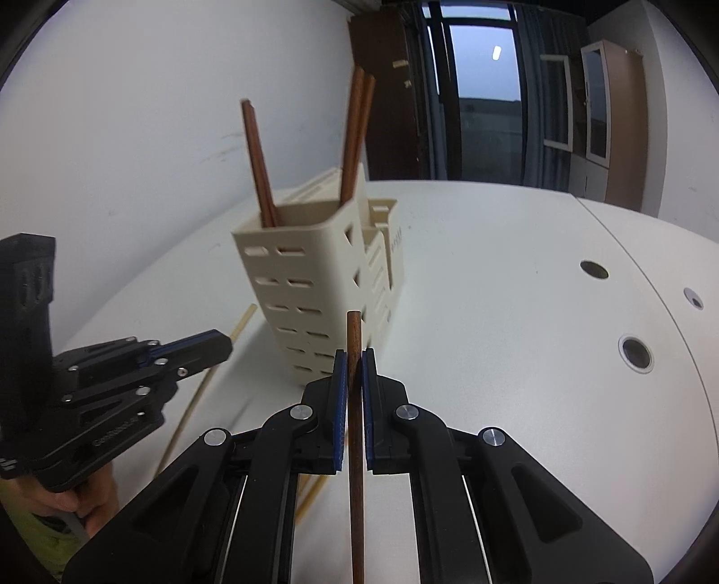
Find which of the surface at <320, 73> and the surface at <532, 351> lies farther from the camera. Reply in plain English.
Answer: The surface at <320, 73> is the farther one.
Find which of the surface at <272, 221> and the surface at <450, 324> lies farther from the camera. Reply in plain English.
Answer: The surface at <450, 324> is the farther one.
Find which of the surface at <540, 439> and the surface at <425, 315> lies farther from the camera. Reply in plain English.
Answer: The surface at <425, 315> is the farther one.
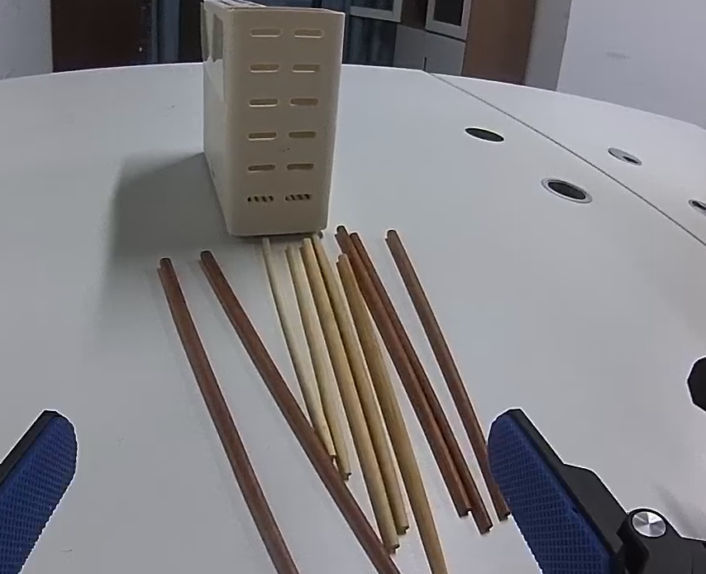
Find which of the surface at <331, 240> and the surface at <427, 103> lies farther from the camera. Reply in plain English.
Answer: The surface at <427, 103> is the farther one.
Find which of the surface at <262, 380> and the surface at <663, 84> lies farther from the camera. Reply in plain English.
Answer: The surface at <663, 84> is the farther one.
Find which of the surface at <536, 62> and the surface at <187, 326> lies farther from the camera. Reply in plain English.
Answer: The surface at <536, 62> is the farther one.
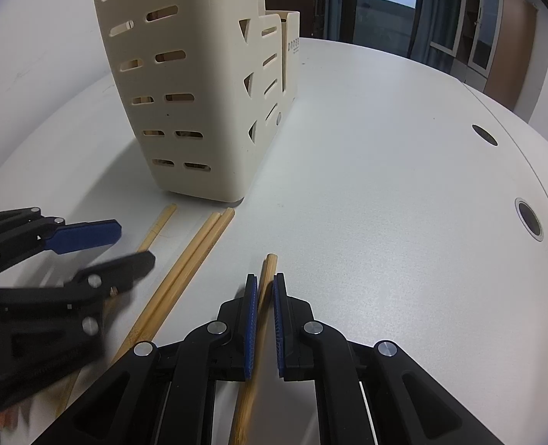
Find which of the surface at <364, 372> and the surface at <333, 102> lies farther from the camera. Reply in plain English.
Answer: The surface at <333, 102> is the farther one.
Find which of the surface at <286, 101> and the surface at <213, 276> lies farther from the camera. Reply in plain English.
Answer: The surface at <286, 101> is the farther one.
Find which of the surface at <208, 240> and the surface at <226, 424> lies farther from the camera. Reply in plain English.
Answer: The surface at <208, 240> is the farther one.
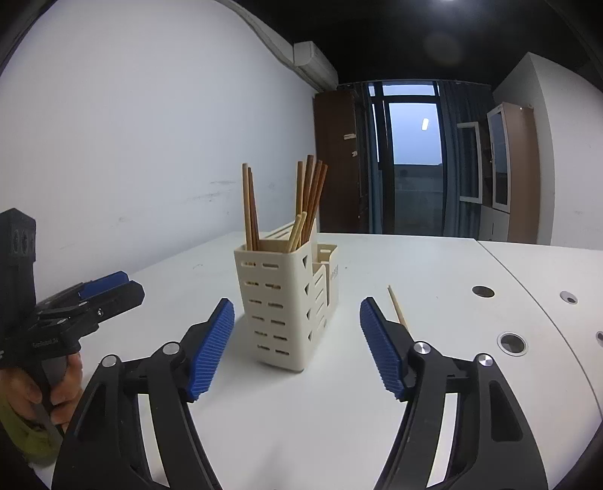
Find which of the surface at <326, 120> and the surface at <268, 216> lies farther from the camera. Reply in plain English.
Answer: The surface at <326, 120> is the farther one.
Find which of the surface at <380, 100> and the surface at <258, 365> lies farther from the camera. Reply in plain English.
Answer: The surface at <380, 100> is the farther one.
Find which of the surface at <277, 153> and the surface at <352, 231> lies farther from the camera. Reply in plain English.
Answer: The surface at <352, 231> is the farther one.
